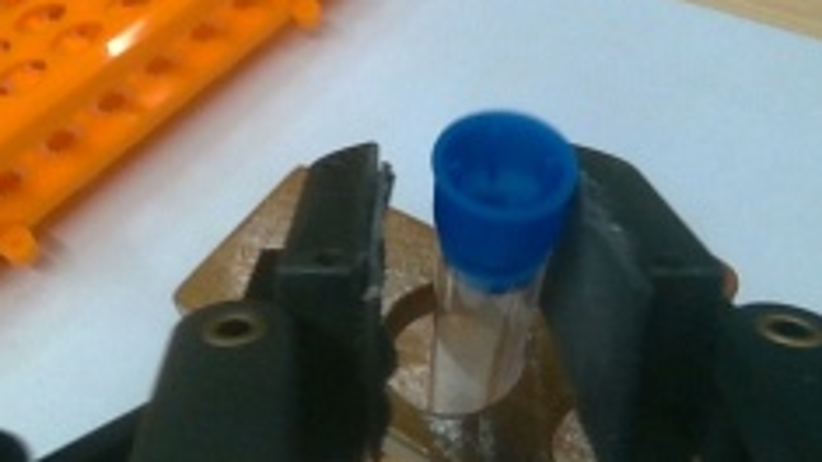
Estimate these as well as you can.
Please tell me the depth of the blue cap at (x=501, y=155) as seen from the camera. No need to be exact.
It's 8 cm away.

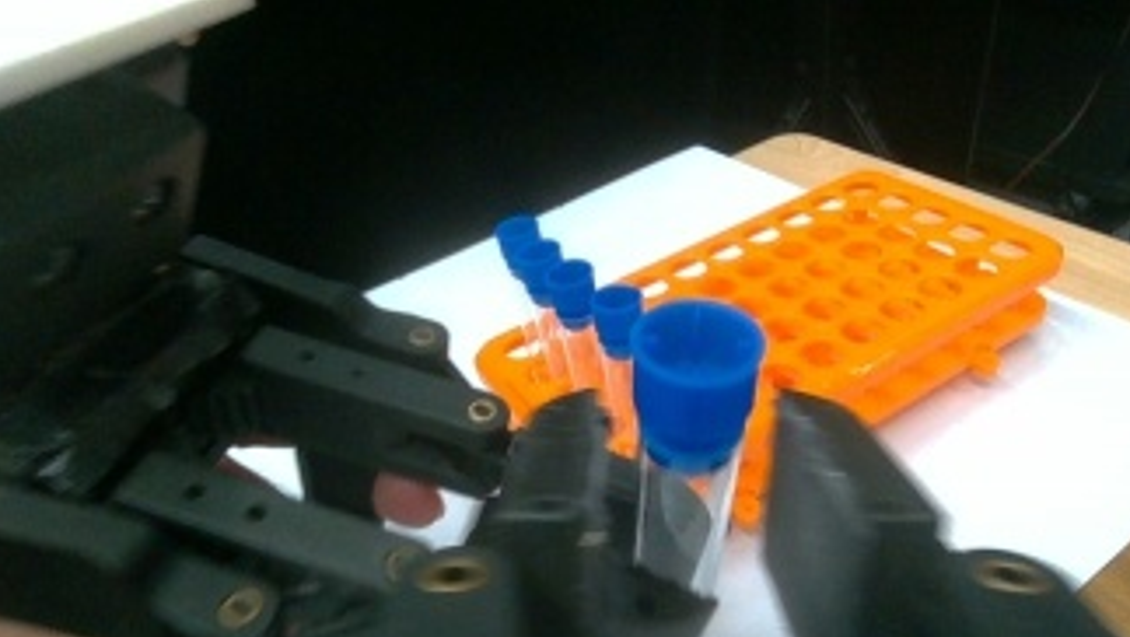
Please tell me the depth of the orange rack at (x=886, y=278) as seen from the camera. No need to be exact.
It's 33 cm away.

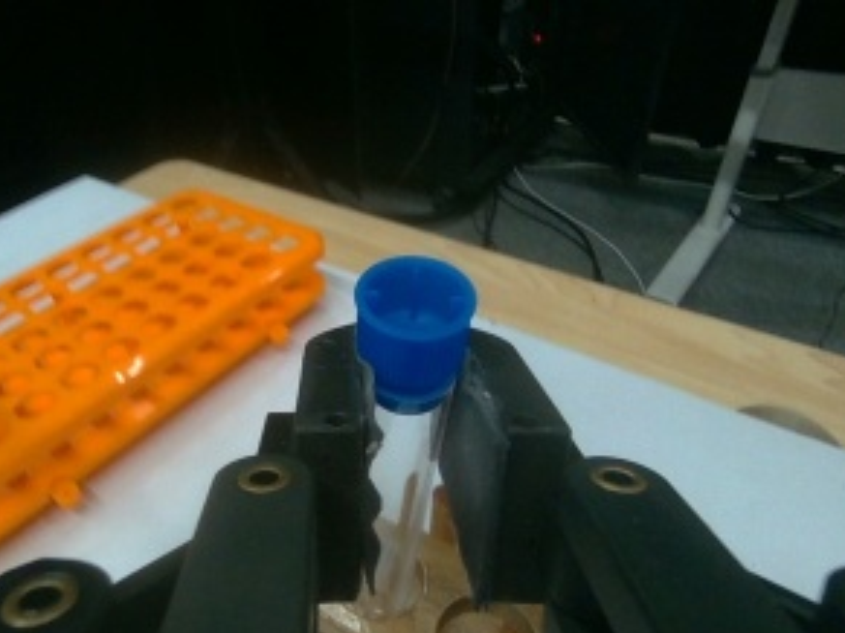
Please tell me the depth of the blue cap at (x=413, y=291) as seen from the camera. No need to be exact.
It's 8 cm away.

